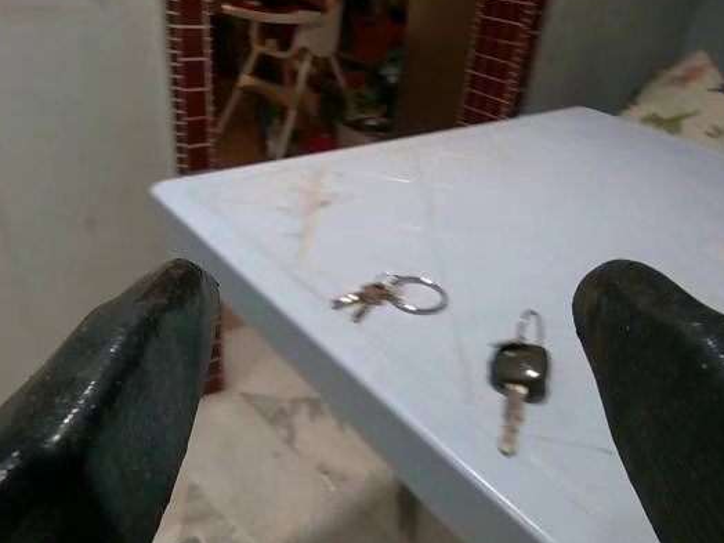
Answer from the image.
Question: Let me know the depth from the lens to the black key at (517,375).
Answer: 31.8 centimeters

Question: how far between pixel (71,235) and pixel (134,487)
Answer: 101.8 centimeters

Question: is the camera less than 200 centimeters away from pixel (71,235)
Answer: Yes

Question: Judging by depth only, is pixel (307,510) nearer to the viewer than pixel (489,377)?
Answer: No

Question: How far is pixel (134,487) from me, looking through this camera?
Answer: 6.9 centimeters

